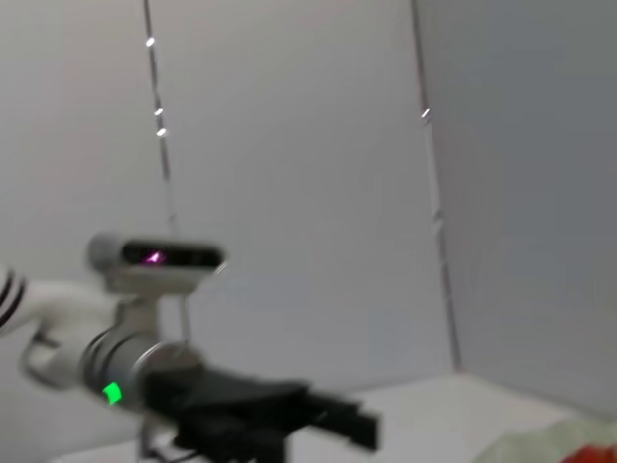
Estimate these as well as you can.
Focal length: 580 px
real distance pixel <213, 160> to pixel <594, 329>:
53.6 cm
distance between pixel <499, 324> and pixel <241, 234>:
39.1 cm
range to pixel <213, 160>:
83.4 cm
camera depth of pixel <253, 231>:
85.0 cm
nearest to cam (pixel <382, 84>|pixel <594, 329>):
pixel <594, 329>
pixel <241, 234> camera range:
84.5 cm
